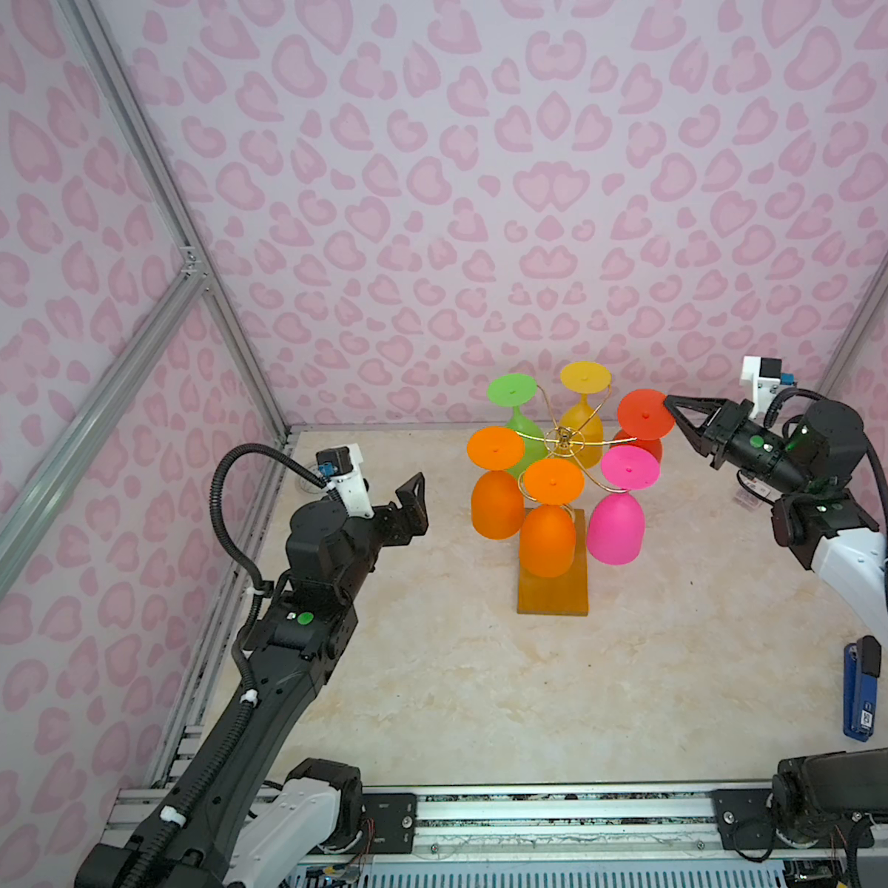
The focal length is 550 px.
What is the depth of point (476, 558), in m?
1.016
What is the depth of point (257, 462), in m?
1.183
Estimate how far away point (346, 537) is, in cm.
57.4
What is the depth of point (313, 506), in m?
0.582
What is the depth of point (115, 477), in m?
0.785
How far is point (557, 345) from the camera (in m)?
1.111
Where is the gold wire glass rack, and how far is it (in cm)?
(536, 596), 94.7 cm
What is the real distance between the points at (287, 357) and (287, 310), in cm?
11.0
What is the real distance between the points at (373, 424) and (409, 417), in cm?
8.6
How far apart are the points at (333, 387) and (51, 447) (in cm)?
56.4
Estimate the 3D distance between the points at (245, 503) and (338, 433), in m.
0.238
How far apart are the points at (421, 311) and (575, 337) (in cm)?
30.2
